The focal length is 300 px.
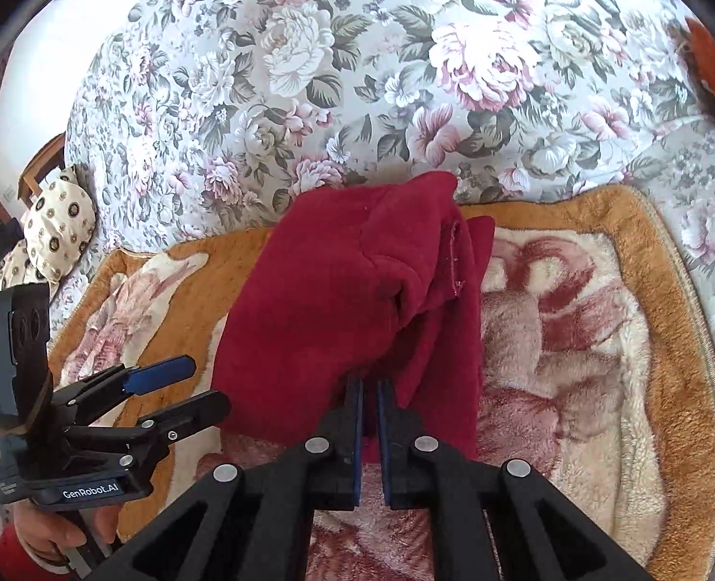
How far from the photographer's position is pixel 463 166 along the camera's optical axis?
0.268 metres

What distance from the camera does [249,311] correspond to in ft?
0.557

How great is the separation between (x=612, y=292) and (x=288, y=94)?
0.372m

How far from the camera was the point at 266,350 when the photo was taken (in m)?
0.157

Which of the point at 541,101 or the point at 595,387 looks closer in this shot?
the point at 595,387

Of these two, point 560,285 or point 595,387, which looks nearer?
point 595,387

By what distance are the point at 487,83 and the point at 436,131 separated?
0.077 meters

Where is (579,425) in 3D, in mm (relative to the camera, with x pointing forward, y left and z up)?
(119, -126, -74)

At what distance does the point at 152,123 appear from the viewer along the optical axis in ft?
1.160

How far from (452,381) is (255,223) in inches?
13.60

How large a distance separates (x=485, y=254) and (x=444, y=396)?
0.384ft

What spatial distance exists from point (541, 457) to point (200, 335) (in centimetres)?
31.5

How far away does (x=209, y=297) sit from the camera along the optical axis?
0.322m

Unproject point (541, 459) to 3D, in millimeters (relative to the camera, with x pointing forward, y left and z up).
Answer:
(114, -97, -87)

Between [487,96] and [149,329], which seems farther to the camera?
[149,329]

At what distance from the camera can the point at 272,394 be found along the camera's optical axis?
14.5 cm

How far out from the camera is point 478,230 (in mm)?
216

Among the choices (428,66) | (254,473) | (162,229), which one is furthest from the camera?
(162,229)

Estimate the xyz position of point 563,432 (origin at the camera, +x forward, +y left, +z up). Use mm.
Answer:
(120, -114, -77)

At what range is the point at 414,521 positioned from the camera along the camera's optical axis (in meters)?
0.119

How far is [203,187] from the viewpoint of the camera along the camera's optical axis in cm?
37.4

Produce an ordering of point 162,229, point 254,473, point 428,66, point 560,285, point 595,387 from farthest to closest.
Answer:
point 162,229, point 428,66, point 560,285, point 595,387, point 254,473

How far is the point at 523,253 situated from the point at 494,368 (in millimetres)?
109
